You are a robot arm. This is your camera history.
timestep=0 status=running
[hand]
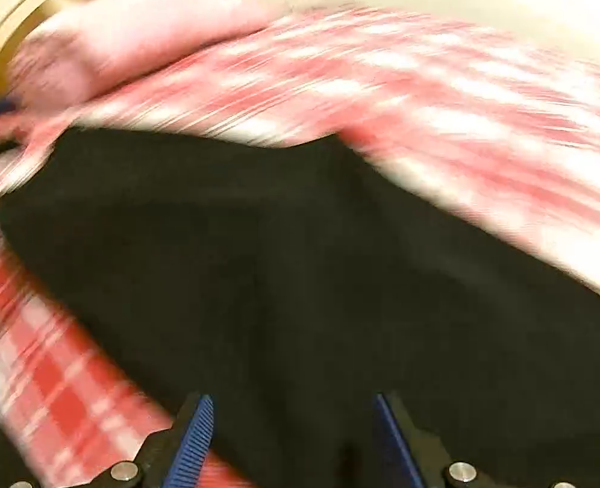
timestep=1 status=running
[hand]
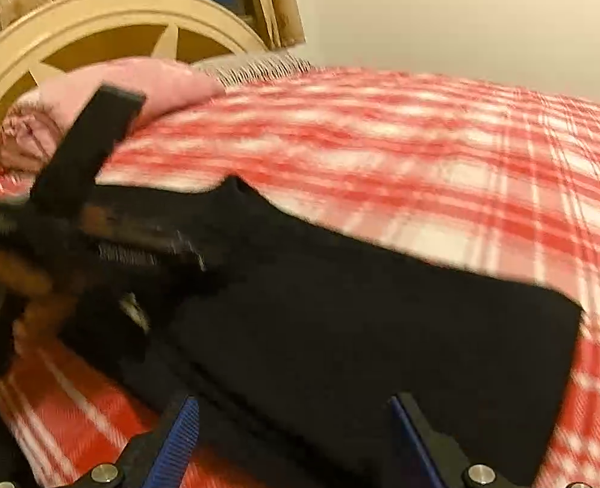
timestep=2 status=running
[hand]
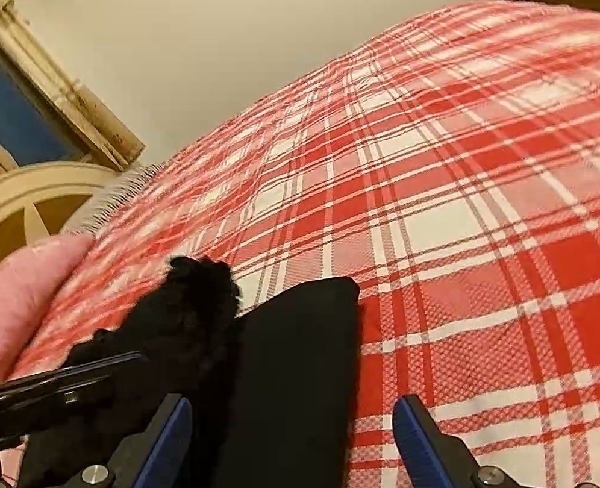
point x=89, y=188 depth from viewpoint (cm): 167
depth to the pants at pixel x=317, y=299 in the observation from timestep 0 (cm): 17
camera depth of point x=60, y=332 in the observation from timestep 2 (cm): 60
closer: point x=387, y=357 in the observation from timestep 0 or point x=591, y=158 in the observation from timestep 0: point x=387, y=357 in the observation from timestep 0
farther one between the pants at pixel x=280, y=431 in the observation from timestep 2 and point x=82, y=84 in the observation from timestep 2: point x=82, y=84 in the observation from timestep 2
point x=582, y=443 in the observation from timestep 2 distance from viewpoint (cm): 9
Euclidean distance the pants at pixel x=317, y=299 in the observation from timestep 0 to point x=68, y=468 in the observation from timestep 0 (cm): 15
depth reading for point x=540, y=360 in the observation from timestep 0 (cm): 13
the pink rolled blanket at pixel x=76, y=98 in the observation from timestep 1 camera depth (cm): 70
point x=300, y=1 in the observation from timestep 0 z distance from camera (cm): 112
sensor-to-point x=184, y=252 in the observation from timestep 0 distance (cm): 21
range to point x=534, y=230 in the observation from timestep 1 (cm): 25
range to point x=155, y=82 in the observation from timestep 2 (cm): 186
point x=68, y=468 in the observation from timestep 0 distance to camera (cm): 13
